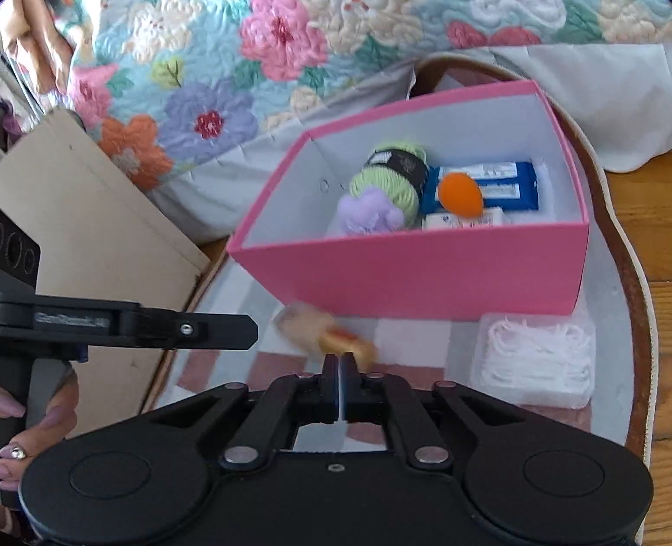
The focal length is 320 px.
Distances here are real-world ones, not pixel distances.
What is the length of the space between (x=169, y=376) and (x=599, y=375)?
494mm

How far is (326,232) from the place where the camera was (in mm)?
417

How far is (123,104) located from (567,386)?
636mm

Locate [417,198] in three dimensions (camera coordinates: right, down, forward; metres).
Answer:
(0.081, -0.075, 0.311)

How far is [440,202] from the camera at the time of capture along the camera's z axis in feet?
0.976

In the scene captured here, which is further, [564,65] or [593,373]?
[564,65]

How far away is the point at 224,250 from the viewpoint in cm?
53.7

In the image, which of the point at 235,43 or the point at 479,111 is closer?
the point at 479,111

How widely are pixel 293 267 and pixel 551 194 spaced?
264 millimetres

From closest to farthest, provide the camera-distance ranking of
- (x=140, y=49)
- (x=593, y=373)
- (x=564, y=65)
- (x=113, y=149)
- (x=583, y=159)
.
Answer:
(x=593, y=373) → (x=564, y=65) → (x=583, y=159) → (x=140, y=49) → (x=113, y=149)

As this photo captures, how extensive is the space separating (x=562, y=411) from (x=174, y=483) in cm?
23.3

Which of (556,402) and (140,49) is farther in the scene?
(140,49)

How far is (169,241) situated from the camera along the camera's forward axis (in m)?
0.475

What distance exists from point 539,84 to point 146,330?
0.390 metres

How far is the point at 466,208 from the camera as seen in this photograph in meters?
0.274

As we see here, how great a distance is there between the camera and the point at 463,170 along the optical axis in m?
0.334

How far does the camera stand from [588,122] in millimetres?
237

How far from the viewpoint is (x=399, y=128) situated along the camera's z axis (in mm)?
340

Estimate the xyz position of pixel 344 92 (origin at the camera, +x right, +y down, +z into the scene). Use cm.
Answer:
(1.2, -25.4, 40.4)

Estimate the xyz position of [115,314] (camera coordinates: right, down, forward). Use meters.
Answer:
(-0.089, 0.015, 0.107)

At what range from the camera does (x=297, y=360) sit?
313 millimetres

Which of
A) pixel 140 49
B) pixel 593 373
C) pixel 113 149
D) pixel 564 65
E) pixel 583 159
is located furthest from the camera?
pixel 113 149

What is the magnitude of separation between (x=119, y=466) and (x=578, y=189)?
23.7cm
